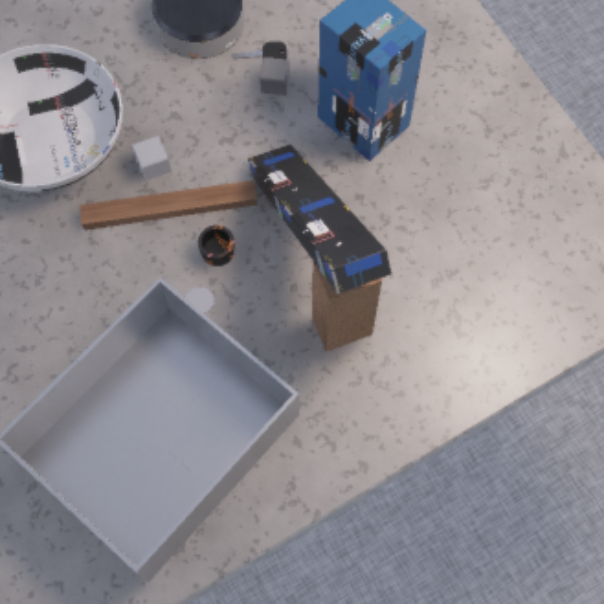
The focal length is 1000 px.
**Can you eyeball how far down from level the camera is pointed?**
68°

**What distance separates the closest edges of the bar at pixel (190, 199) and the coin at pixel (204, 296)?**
3 inches

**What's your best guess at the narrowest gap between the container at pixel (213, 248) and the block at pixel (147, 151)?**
3 inches

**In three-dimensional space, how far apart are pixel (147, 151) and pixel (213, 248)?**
4 inches

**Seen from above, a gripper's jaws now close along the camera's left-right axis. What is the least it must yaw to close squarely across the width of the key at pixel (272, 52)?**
84°

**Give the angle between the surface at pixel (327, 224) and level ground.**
39°

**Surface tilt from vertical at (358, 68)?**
0°

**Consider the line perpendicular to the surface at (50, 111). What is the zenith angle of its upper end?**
0°

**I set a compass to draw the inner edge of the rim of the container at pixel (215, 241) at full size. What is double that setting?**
1 inch

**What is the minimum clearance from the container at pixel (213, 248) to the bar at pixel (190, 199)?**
1 inch

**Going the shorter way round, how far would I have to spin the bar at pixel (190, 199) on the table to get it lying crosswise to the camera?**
10°

